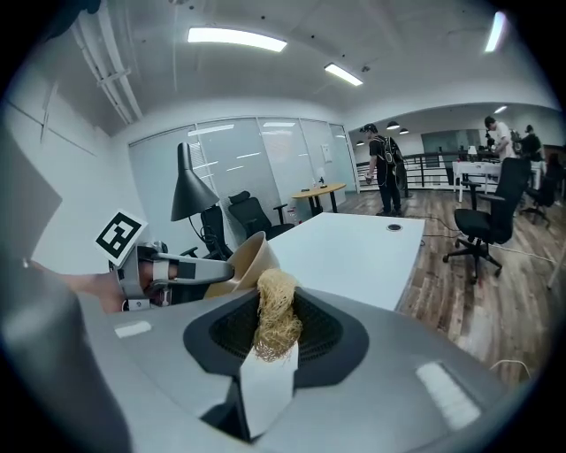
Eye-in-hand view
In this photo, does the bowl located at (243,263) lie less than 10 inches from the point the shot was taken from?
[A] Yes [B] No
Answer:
A
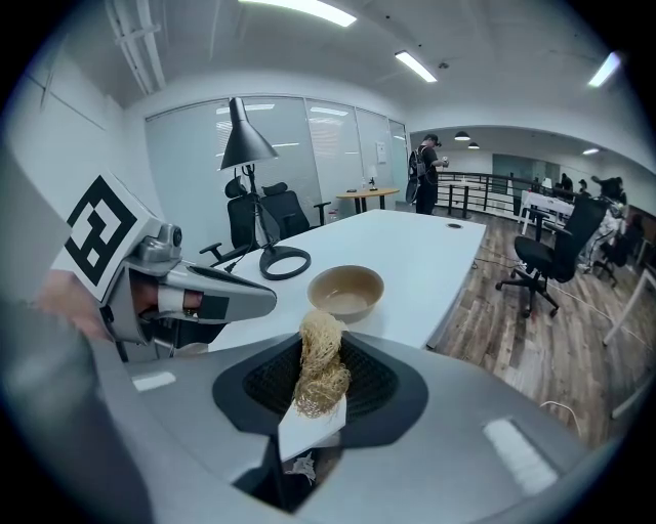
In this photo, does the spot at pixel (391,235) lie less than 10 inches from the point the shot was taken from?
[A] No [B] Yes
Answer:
A
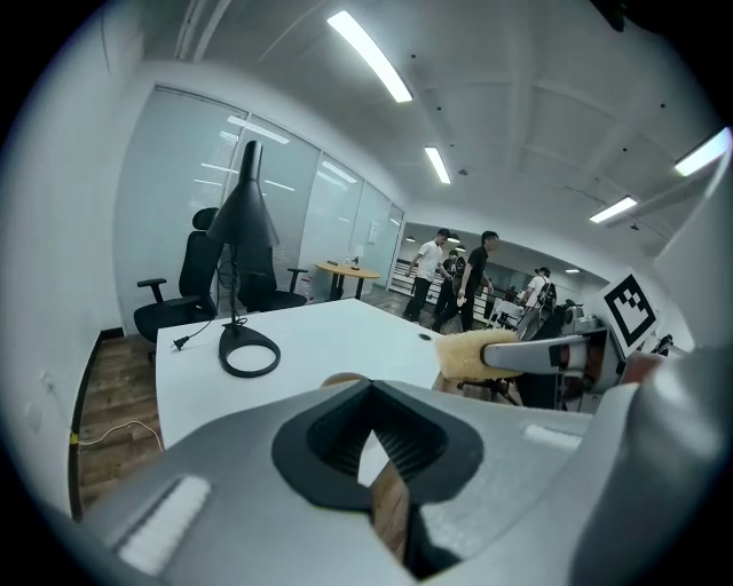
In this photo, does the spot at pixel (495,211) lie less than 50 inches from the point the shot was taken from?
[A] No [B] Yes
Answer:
A
